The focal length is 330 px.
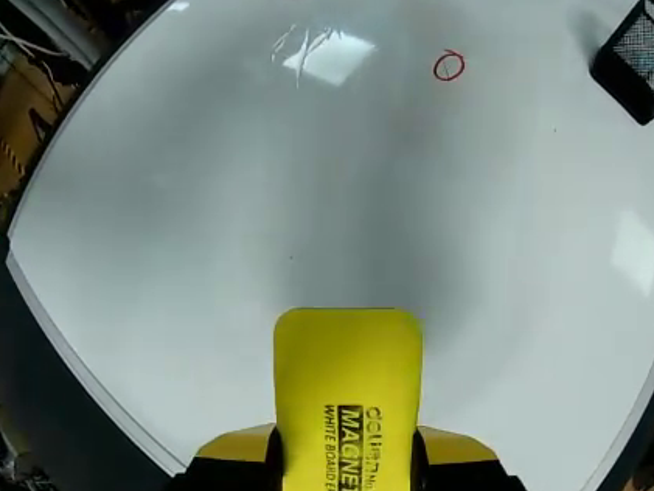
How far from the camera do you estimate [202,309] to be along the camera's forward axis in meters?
0.19

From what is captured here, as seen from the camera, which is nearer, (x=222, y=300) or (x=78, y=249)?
(x=222, y=300)

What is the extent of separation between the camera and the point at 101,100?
0.24m

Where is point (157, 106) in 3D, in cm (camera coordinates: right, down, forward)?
(-13.9, -11.9, 22.8)

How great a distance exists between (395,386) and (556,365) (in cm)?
14.2

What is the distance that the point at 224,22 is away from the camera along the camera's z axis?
0.24m

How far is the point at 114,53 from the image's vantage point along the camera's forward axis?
261mm

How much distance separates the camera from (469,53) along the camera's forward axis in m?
0.20

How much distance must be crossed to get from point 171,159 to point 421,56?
0.20 metres

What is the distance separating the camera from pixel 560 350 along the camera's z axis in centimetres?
15.8

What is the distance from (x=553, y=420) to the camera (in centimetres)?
14.9

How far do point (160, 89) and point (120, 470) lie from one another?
0.31m

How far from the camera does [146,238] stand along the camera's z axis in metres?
0.20

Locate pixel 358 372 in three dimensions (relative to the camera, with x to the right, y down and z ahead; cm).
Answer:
(0.9, 3.8, 9.2)

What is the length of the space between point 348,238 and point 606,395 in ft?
0.69

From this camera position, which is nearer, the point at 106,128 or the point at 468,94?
the point at 468,94

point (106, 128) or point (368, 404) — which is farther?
point (106, 128)
